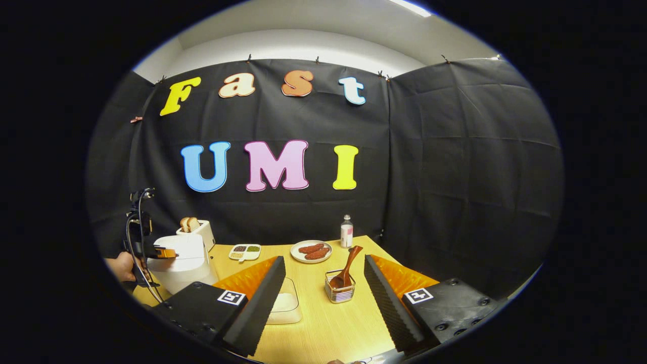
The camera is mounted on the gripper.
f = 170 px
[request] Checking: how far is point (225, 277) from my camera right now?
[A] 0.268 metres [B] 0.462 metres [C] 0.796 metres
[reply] [B] 0.462 metres
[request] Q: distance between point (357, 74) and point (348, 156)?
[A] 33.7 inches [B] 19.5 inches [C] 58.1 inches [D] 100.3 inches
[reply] [A] 33.7 inches
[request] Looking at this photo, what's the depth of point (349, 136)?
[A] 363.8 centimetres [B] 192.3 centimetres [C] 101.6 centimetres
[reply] [C] 101.6 centimetres
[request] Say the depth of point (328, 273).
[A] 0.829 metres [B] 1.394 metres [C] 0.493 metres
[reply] [C] 0.493 metres
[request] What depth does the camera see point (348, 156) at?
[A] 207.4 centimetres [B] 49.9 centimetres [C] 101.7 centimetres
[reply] [C] 101.7 centimetres
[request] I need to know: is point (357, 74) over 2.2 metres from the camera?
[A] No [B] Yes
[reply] [A] No
